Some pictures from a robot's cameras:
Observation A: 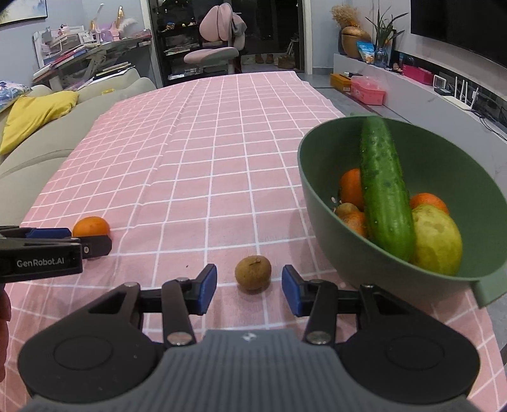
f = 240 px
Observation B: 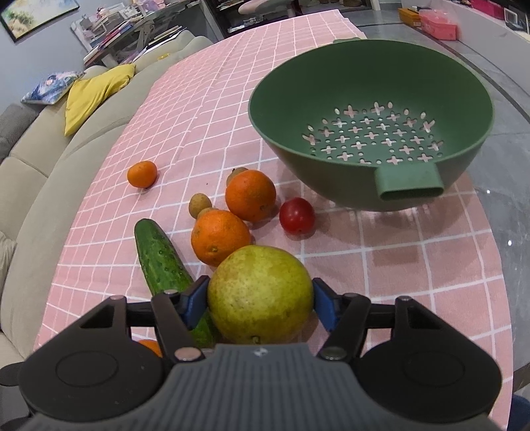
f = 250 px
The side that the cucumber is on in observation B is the left.
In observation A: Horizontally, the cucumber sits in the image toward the right.
